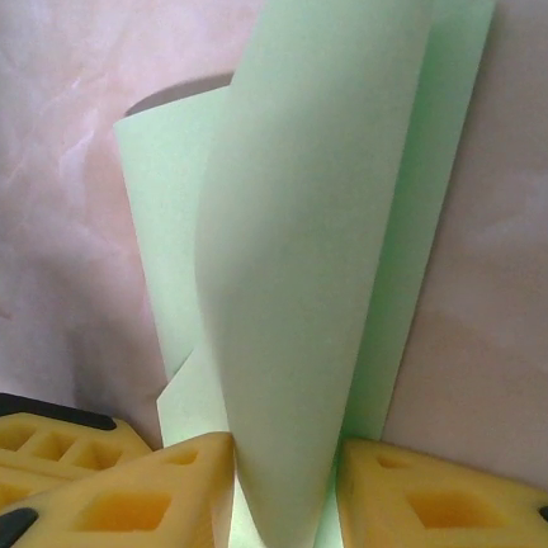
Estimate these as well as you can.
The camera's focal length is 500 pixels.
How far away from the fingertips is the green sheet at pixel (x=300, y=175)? approximately 0.054 meters
